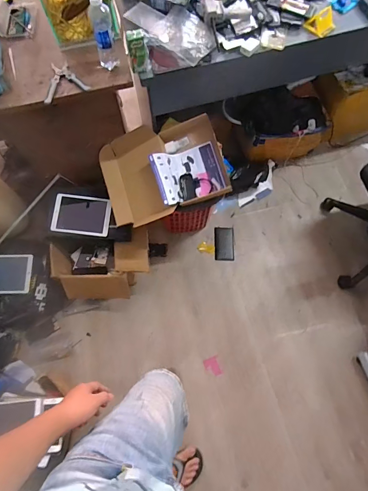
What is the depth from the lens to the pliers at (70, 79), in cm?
100.6
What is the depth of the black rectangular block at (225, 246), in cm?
156.4
